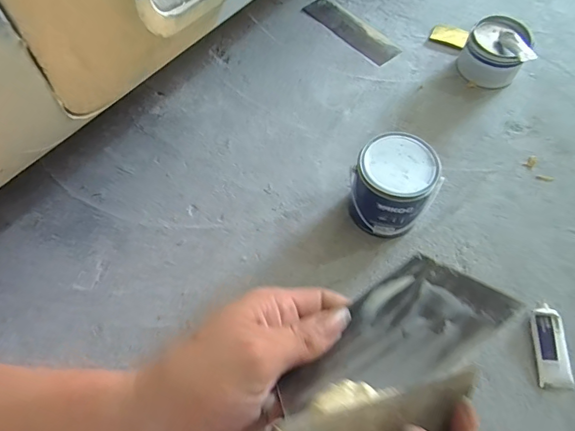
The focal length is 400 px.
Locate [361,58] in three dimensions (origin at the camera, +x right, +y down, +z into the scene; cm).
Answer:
(19.8, -41.9, 106.3)

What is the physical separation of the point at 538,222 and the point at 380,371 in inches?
30.61

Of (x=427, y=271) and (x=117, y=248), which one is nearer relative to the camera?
(x=427, y=271)

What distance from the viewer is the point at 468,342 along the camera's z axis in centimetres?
20.3

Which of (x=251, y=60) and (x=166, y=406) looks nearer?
(x=166, y=406)

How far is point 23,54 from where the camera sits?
0.427 metres

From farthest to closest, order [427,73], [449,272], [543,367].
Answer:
[427,73]
[543,367]
[449,272]

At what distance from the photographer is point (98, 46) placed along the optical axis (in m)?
0.500

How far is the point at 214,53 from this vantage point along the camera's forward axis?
1.081m

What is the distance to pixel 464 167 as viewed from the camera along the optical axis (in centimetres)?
88.7

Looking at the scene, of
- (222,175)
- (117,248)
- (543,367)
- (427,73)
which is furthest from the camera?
(427,73)

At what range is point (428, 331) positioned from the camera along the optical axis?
0.217 metres

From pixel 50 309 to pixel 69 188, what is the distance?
0.265 metres

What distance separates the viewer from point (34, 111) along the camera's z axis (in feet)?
1.581

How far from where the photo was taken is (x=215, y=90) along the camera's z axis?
39.88 inches

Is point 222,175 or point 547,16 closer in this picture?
point 222,175

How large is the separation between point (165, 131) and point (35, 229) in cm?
34.8

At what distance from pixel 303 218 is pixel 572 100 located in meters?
0.746

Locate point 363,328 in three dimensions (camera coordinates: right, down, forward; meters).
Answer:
(0.044, 0.066, 0.231)

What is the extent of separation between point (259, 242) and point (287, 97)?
410 mm

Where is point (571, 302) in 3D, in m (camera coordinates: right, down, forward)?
(0.525, 0.161, 0.727)

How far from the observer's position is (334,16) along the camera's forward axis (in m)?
1.139

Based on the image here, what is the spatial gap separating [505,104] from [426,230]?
422mm
